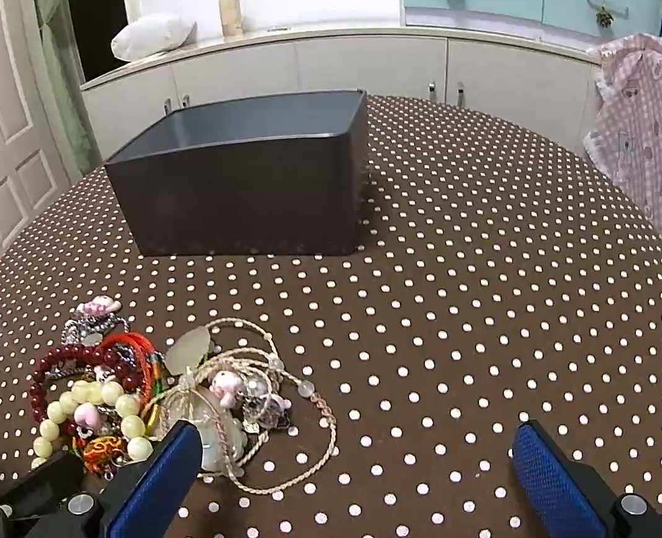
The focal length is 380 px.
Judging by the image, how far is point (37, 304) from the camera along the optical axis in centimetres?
20.6

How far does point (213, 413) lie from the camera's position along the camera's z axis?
126 millimetres

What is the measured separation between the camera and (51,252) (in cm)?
25.6

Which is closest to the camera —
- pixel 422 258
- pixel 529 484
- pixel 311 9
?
pixel 529 484

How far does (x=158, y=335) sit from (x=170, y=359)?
24 mm

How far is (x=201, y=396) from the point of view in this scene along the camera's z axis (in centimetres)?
13.0

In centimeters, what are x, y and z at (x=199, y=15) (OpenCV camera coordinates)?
(-53.5, -102.9, 123.3)

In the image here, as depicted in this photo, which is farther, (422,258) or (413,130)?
(413,130)

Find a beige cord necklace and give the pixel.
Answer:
(289,410)

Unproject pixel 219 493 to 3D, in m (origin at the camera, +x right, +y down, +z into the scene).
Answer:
(-0.040, 0.076, 0.113)

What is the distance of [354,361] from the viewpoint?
151 mm

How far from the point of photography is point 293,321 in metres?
0.171

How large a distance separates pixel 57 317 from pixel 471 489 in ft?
0.779

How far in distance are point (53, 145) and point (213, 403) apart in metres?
2.355

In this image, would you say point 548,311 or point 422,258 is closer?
point 548,311

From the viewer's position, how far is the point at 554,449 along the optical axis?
81 mm

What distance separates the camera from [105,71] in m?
1.850

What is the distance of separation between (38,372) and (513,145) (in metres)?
0.395
